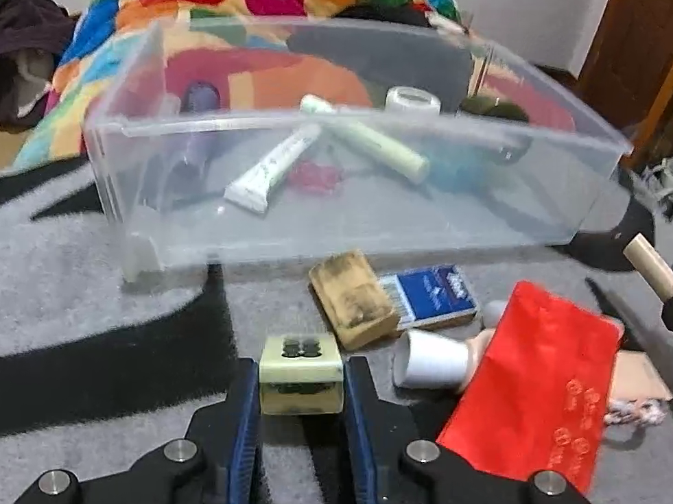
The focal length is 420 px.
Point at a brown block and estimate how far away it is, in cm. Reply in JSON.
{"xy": [353, 299], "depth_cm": 16.2}
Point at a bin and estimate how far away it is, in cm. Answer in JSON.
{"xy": [139, 206], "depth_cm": 15.3}
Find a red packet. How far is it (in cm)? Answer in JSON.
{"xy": [537, 385], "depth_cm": 12.3}
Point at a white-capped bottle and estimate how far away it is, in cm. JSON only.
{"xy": [431, 365], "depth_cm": 13.8}
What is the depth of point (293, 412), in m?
0.121
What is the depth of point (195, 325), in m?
0.162
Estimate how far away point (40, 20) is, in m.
0.635
